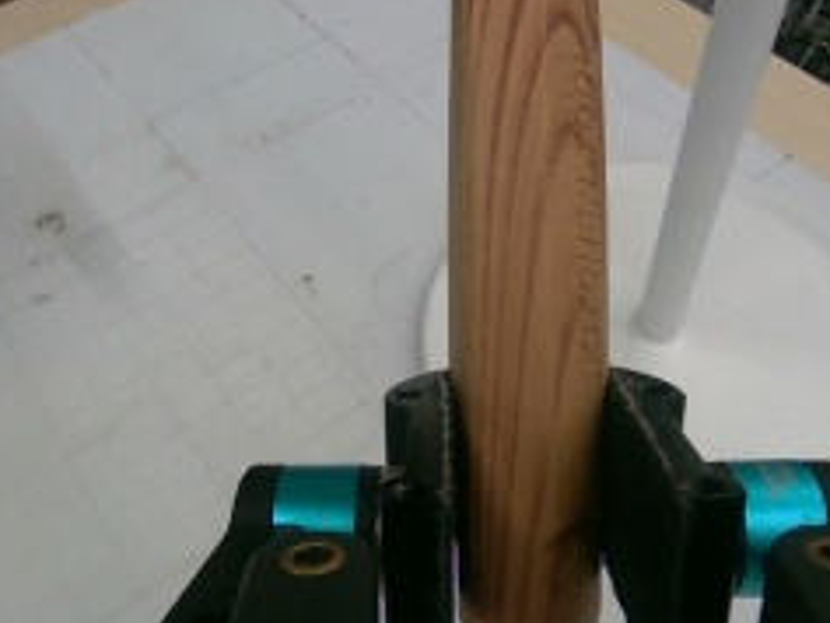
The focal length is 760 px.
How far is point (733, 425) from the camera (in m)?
0.306
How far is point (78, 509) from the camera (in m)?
0.316
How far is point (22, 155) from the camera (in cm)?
44.1
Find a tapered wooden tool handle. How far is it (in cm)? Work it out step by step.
Location: (527, 225)
Opposite edges: (450, 315), (604, 315)
Apparent size = 604 - 450 = 154 px
Real size ≈ 2.0 cm
Depth = focal length * real size / apparent size = 760 * 2.0 / 154 = 9.9 cm
